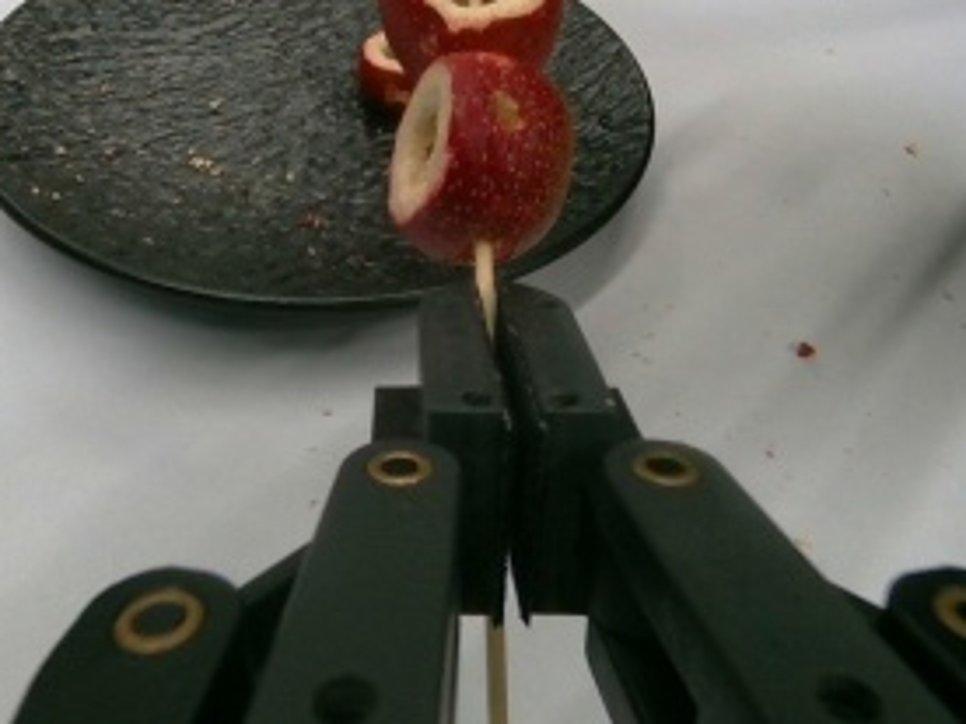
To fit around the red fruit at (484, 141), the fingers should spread 0.027 meters.
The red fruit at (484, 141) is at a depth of 0.098 meters.
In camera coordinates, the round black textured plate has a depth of 0.225 meters.
